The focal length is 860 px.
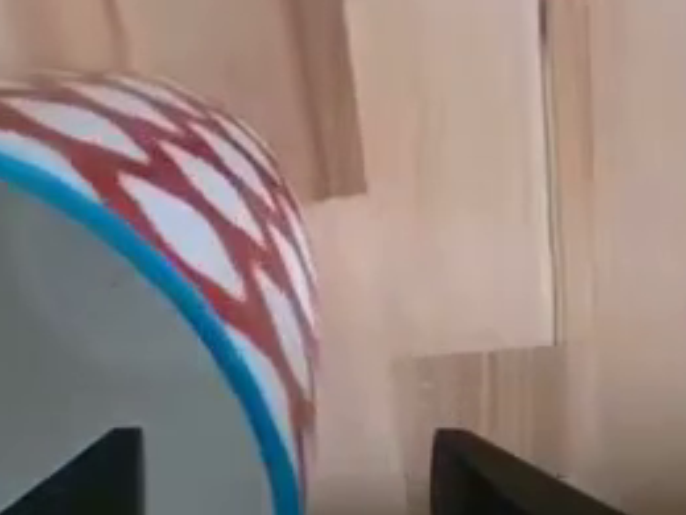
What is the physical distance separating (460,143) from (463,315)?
0.04 m

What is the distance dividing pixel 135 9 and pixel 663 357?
132 mm

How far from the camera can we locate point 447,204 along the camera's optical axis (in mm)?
183

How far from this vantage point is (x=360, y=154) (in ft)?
0.59

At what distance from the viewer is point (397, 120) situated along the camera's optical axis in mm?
177

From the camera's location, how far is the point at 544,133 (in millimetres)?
177

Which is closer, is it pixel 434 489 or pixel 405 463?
pixel 434 489

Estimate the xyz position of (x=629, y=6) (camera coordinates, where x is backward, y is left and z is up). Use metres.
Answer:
(-0.169, -0.051, 0.045)

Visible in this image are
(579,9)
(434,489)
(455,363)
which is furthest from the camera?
(455,363)

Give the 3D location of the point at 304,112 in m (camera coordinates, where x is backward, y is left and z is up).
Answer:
(-0.177, 0.008, 0.029)

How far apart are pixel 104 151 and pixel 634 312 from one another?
13.2cm

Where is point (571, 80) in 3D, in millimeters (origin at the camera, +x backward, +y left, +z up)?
(-173, -42, 33)

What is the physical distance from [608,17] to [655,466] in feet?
0.32

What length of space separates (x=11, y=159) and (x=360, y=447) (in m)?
0.14

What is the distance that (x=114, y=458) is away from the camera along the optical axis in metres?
0.09

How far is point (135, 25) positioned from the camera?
17.3 cm

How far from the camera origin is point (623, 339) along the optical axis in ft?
0.63

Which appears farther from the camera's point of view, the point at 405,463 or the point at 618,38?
the point at 405,463

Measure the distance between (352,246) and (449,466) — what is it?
0.09 metres

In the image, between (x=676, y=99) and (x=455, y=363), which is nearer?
(x=676, y=99)

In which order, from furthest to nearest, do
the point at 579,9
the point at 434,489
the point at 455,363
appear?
the point at 455,363 → the point at 579,9 → the point at 434,489

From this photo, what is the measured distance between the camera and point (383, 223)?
185 millimetres

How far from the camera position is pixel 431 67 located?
0.17 m
